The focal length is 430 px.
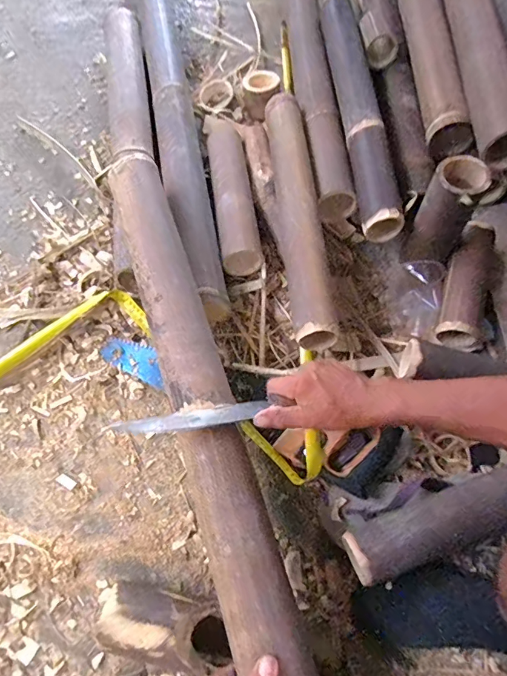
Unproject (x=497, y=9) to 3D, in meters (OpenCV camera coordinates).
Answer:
(0.372, -0.497, 0.716)

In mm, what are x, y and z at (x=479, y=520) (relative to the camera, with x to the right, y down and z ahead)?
(278, 226, 528)

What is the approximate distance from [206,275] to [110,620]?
18.33 inches

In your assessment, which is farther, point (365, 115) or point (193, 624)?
point (365, 115)

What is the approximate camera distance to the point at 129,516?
586mm

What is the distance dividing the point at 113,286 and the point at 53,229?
7.50 inches

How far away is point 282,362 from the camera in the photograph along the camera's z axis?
675 millimetres

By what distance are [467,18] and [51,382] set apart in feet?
2.926

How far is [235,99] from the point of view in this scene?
891 millimetres

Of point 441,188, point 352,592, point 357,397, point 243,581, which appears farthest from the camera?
point 441,188

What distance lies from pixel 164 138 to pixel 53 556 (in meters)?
0.710

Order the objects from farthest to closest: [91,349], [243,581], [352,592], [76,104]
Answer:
[76,104] > [91,349] > [352,592] > [243,581]

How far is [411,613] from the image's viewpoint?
1.753 feet

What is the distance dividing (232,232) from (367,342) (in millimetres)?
278

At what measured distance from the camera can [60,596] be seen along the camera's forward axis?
0.540 m

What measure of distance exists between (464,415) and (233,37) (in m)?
0.982

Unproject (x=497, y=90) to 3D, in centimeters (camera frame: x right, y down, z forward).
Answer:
(35.3, -35.5, 67.1)

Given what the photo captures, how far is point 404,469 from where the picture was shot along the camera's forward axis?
0.610 metres

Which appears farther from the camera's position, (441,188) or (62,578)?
(441,188)

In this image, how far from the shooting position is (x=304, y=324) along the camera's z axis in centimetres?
59.4

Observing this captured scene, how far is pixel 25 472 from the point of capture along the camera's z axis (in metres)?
0.612

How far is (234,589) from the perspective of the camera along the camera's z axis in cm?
42.0
